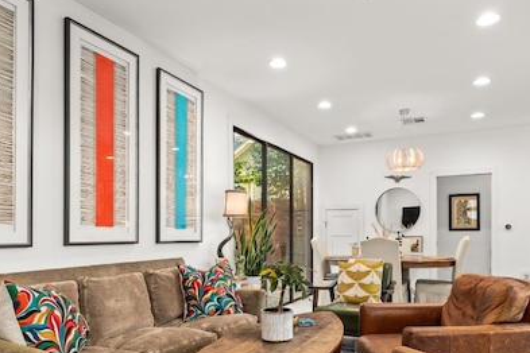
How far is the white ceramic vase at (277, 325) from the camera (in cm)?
238.2
